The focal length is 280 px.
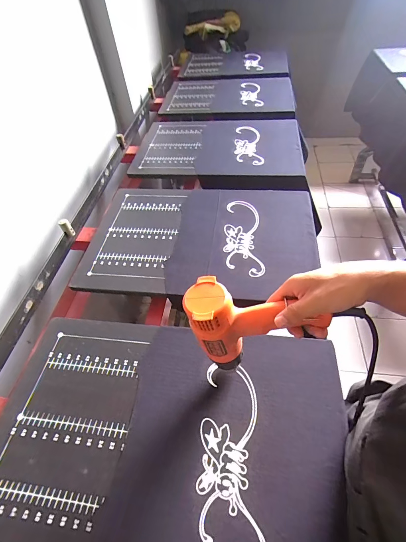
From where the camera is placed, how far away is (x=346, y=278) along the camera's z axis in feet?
1.05

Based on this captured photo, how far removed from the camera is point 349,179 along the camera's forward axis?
2.35 meters

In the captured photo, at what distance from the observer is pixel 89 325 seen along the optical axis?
2.012 feet

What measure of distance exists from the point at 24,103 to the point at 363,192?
2.38m

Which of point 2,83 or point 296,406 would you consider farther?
point 2,83

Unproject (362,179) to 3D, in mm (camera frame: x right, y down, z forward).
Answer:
(1318, -754, 2327)

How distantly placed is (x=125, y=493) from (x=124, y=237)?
0.57 meters

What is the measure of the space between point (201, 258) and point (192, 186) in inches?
15.16

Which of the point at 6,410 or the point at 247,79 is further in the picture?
the point at 247,79

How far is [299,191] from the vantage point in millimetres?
866

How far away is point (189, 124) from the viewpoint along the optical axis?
4.056 feet

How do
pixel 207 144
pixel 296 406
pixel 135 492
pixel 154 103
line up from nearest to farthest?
pixel 135 492 → pixel 296 406 → pixel 207 144 → pixel 154 103

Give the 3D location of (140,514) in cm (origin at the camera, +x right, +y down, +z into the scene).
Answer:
(-9.1, 35.5, 41.0)

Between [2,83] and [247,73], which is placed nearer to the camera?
[2,83]

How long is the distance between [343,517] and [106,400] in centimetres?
40.1

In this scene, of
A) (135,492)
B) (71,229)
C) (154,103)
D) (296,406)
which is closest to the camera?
(135,492)

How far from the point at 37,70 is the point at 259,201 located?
1.11m

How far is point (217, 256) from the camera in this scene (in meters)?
0.72

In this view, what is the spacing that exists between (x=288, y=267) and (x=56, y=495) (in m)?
0.61

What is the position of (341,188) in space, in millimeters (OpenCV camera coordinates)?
(1182, -697, 2393)

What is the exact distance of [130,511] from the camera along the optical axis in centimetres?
41.2

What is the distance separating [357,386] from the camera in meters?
0.51

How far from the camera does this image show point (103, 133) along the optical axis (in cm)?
127.9
